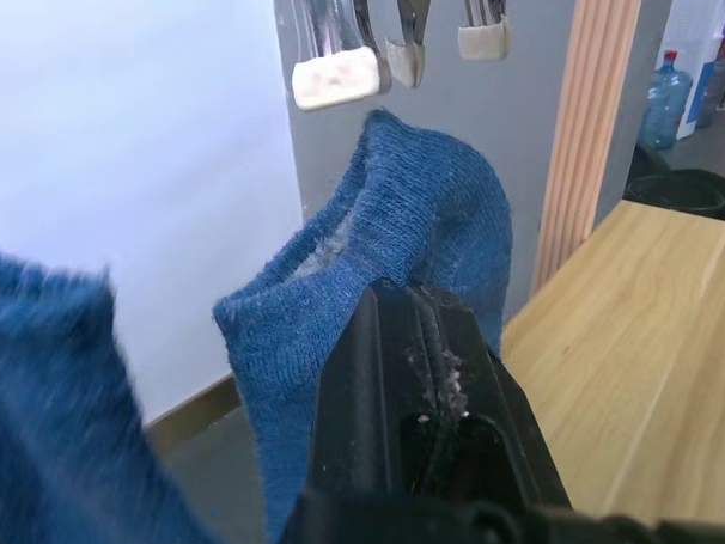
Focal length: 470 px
The point at [702, 282] further away than the point at [488, 181]?
yes
Depth-wise, how much farther is the point at [596, 273] than the point at [432, 250]? A rough figure will do.
31 centimeters
For the point at [47, 362] and the point at [589, 261], which is farther from the camera?
the point at [589, 261]
Where along the depth axis is the point at [296, 434], counting from the camera? A rough figure will do.
11 centimeters
